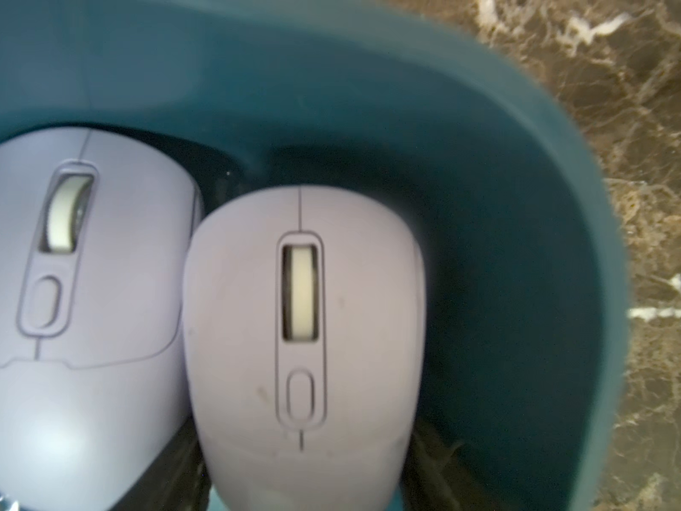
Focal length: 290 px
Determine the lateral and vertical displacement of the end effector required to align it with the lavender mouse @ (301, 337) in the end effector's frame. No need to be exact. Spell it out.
Zero centimetres to the left / five centimetres up.
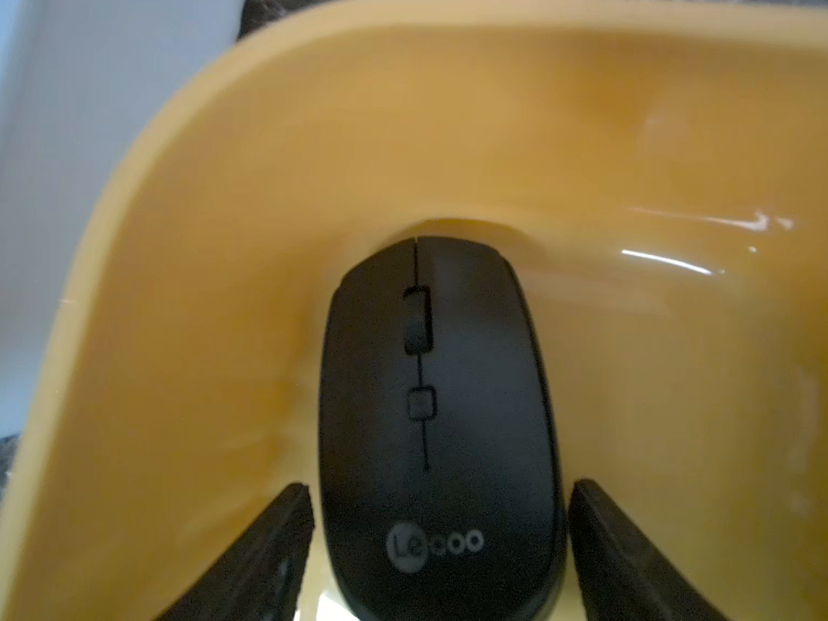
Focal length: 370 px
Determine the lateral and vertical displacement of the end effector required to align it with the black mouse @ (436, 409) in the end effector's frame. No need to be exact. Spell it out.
Zero centimetres to the left / three centimetres up.
